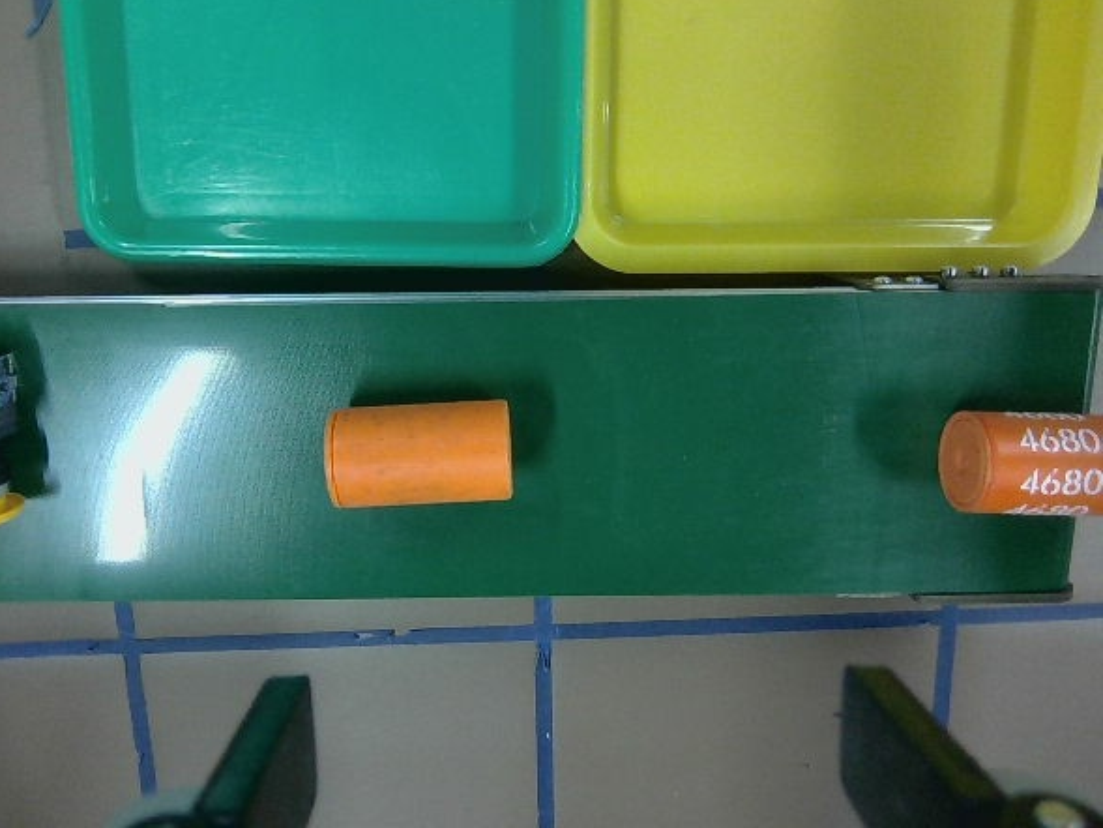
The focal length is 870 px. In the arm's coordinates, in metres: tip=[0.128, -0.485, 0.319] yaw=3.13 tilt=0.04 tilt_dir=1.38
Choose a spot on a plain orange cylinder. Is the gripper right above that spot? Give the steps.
Plain orange cylinder: at (405, 454)
Where the gripper would land: (537, 418)
Offset right in the picture ≈ -0.060 m
Offset up in the picture ≈ -0.009 m
Picture right, in the arm's axes = (cos(yaw), sin(yaw)) = (cos(3.13), sin(3.13)) = (-1.000, 0.012)
Picture up, in the arm's axes = (-sin(yaw), cos(yaw)) = (-0.012, -1.000)
Move = offset right × picture right + offset up × picture up = -0.060 × (-1.000, 0.012) + (-0.009) × (-0.012, -1.000) = (0.060, 0.008) m
Goal = tip + move = (0.128, -0.485) + (0.060, 0.008) = (0.188, -0.477) m
Distance to move = √(0.060² + 0.008²) = 0.061 m
Lined up (within 0.02 m)? 0.061 ≥ 0.02, so no
